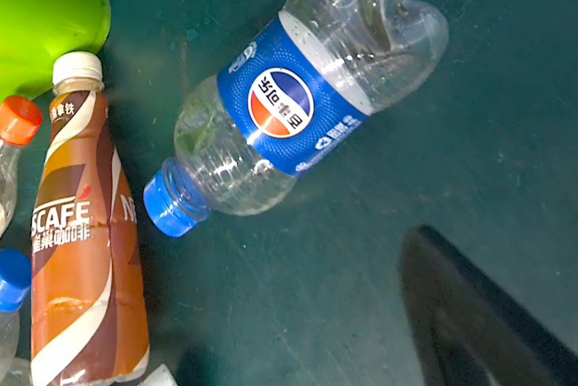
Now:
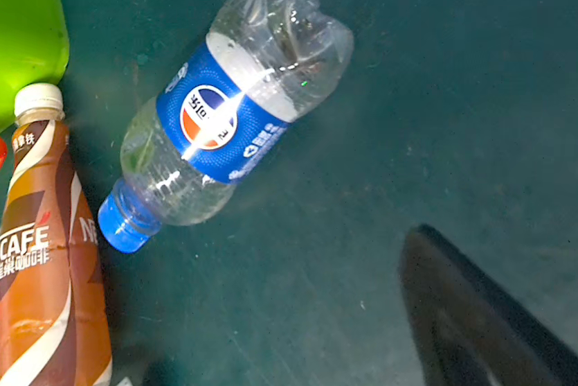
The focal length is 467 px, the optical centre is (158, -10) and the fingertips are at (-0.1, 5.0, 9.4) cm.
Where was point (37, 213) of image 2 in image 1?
[77, 186]
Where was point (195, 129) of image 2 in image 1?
[264, 114]
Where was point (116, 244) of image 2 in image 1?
[162, 226]
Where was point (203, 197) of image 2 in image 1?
[266, 188]
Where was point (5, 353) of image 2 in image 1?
[41, 329]
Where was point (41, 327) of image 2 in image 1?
[80, 306]
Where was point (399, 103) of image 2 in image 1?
[491, 104]
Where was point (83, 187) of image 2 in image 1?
[123, 163]
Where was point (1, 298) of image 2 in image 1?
[37, 272]
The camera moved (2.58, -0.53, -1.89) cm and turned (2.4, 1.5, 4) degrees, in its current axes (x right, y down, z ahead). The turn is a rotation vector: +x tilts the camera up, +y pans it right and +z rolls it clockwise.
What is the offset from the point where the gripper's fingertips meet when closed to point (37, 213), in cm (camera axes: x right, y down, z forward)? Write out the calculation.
Match in image 1: (77, 186)
Lens distortion: small
Without the rotation = (77, 186) rotated by (-2.4, -1.5, -4) degrees = (78, 216)
Disparity in x = 78 - 37 = 41 px
Pixels from centre = 78 - 158 = -80 px
Depth = (focal length × move right - pixels from centre × move ahead) / disparity = (467 × 2.58 - (-80) × (-1.89)) / 41 = (1204.86 - 151.2) / 41 = 1053.66 / 41 = 25.7 cm
Right of the camera ≈ -6.7 cm
Down from the camera ≈ 11.5 cm
Offset = (right, down, depth) - fingertips = (-6.7, 11.5, 25.7) - (-0.1, 5.0, 9.4) = (-6.6, 6.5, 16.3) cm
Would closing now pinch that exact spot? no
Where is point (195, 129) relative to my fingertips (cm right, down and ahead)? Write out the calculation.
Match in image 1: (264, 114)
Lens distortion: small
Without the rotation = (264, 114) rotated by (-2.4, -1.5, -4) degrees = (261, 127)
Disparity in x = 261 - 195 = 66 px
Pixels from centre = 261 - 158 = 103 px
Depth = (focal length × move right - pixels from centre × move ahead) / disparity = (467 × 2.58 - 103 × (-1.89)) / 66 = (1204.86 - (-194.67)) / 66 = 1399.53 / 66 = 21.2 cm
Right of the camera ≈ 1.7 cm
Down from the camera ≈ 5.9 cm
Offset = (right, down, depth) - fingertips = (1.7, 5.9, 21.2) - (-0.1, 5.0, 9.4) = (1.8, 0.9, 11.8) cm
Would closing now pinch that exact spot? no
